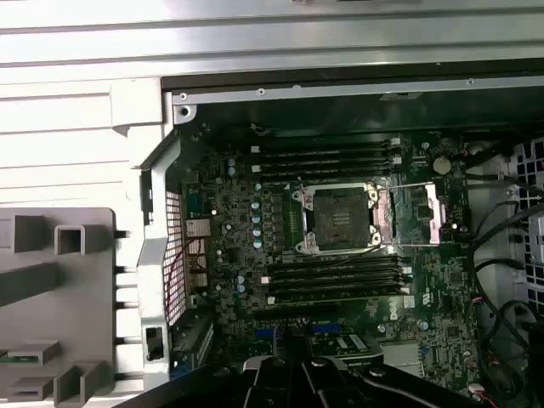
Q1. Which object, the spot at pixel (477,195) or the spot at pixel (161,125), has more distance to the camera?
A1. The spot at pixel (477,195) lies farther out.

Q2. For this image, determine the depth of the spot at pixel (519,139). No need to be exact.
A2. It's 37 centimeters away.

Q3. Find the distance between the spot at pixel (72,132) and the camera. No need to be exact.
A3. Looks like 38 centimeters.

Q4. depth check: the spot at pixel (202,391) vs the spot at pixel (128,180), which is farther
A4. I'd go with the spot at pixel (128,180).

